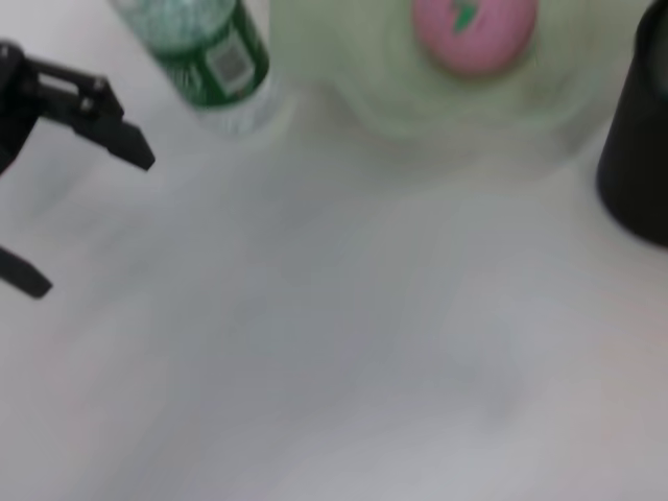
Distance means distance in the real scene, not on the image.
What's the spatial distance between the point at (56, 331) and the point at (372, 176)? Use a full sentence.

distance from the point at (56, 331) to the point at (372, 176) is roughly 19.7 cm

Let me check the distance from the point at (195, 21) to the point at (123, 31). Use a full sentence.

The actual distance between the point at (195, 21) and the point at (123, 31) is close to 16.4 cm.

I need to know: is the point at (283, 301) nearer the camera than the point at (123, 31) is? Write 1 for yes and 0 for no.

1

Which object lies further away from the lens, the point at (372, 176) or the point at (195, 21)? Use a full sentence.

Of the pair the point at (372, 176) and the point at (195, 21), the one farther out is the point at (372, 176).

